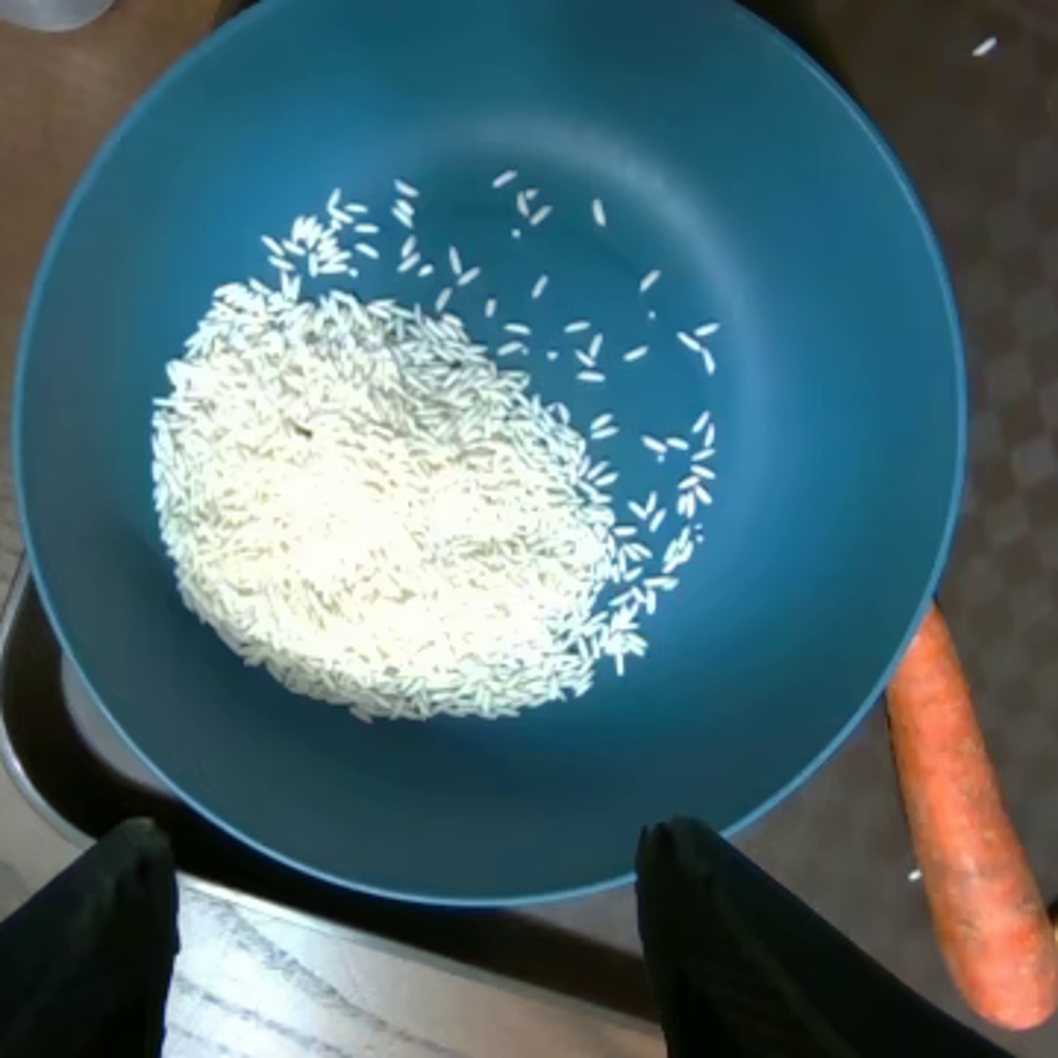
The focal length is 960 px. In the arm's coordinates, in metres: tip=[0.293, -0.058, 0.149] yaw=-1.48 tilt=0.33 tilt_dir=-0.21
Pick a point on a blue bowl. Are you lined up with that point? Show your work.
Blue bowl: pixel (653, 107)
Where the gripper would land: (345, 586)
Gap right in the image ≈ 0.068 m
Gap up in the image ≈ 0.112 m
Image right, in the arm's axes = (cos(yaw), sin(yaw)) = (cos(-1.48), sin(-1.48)) = (0.091, -0.996)
Image up, in the arm's axes = (-sin(yaw), cos(yaw)) = (0.996, 0.091)
Move = gap right * image right + gap up * image up = 0.068 * (0.091, -0.996) + 0.112 * (0.996, 0.091) = (0.118, -0.058) m
New position = tip + move = (0.293, -0.058) + (0.118, -0.058) = (0.411, -0.116) m
Length of the move = sqrt(0.118^2 + (-0.058)^2) = 0.131 m
Lined up (within 0.02 m)? 0.131 >= 0.02, so no
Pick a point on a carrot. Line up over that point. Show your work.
Carrot: pixel (980, 883)
Where the gripper would land: (345, 586)
Gap right in the image ≈ 0.168 m
Gap up in the image ≈ -0.079 m
Image right, in the arm's axes = (cos(yaw), sin(yaw)) = (cos(-1.48), sin(-1.48)) = (0.091, -0.996)
Image up, in the arm's axes = (-sin(yaw), cos(yaw)) = (0.996, 0.091)
Move = gap right * image right + gap up * image up = 0.168 * (0.091, -0.996) + (-0.079) * (0.996, 0.091) = (-0.063, -0.175) m
New position = tip + move = (0.293, -0.058) + (-0.063, -0.175) = (0.230, -0.233) m
Length of the move = sqrt((-0.063)^2 + (-0.175)^2) = 0.186 m
Lined up before the move (within 0.02 m)? 0.186 >= 0.02, so no
